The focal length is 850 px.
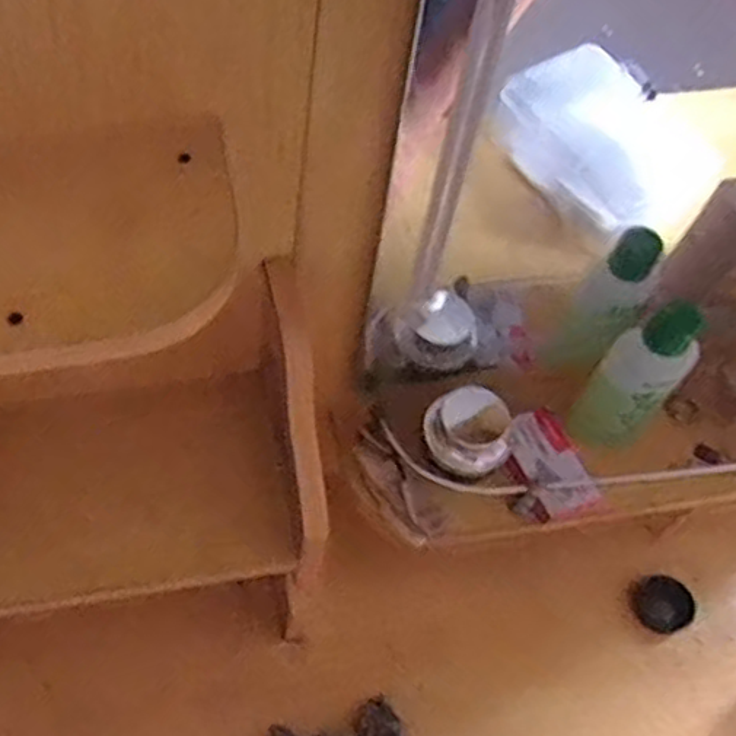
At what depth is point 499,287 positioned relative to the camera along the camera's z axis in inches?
23.80

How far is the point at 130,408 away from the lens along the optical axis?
0.461m

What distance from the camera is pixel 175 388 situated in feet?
1.550

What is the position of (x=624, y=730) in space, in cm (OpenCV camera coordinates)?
(16.5, 23.8, 57.9)

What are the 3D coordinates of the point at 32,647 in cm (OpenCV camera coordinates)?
(-22.3, 18.6, 53.7)

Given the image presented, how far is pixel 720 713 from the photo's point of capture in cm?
59.1

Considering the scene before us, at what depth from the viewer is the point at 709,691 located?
60.1 cm

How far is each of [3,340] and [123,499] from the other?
181 mm

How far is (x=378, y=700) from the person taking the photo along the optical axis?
1.811ft

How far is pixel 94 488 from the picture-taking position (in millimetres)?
437

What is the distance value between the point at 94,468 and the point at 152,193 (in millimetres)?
187

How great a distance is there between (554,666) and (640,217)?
0.387 metres

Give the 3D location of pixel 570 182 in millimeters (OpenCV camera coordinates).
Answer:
(172, -160, 775)

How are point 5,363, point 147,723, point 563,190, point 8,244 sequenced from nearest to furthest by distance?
point 5,363 → point 8,244 → point 147,723 → point 563,190

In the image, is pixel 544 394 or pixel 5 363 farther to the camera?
pixel 544 394

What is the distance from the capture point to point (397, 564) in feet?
1.960

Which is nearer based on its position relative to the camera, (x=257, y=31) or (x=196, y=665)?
(x=257, y=31)

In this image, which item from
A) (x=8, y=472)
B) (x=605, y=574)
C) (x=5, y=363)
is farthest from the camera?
(x=605, y=574)

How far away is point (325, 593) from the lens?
58.3 centimetres

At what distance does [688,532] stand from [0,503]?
479 mm

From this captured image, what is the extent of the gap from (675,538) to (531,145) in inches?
14.34

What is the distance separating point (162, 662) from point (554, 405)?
0.314m

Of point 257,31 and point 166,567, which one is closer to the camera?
point 257,31
